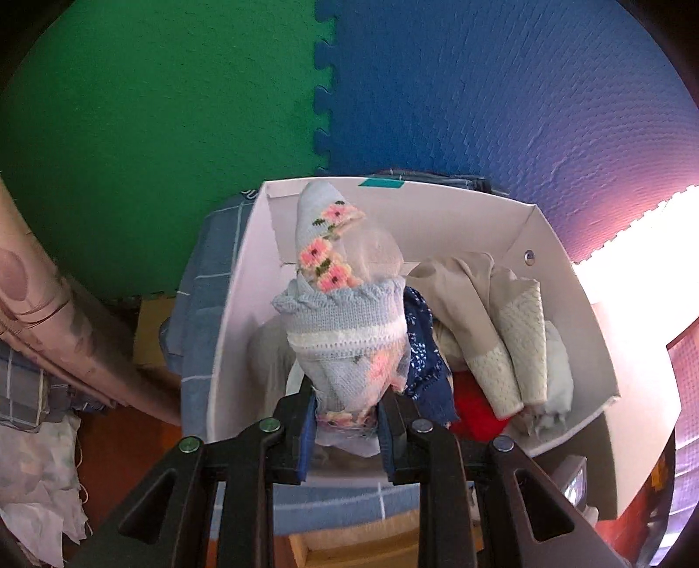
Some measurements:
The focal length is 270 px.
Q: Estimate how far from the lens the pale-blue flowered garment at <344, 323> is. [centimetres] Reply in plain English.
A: The pale-blue flowered garment at <344, 323> appears at a camera distance of 9.3 cm.
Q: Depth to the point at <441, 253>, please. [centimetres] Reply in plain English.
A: Looking through the camera, the point at <441, 253> is about 31.1 cm away.
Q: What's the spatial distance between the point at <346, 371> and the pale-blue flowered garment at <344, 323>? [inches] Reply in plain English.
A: Measured in 3D, the distance from the point at <346, 371> to the pale-blue flowered garment at <344, 323> is 0.7 in.
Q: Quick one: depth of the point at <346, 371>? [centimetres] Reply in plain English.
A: From where the picture was taken, the point at <346, 371> is about 9.3 cm away.
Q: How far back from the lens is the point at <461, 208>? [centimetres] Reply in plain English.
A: The camera is separated from the point at <461, 208> by 25.8 cm.
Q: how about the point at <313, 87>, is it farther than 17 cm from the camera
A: yes
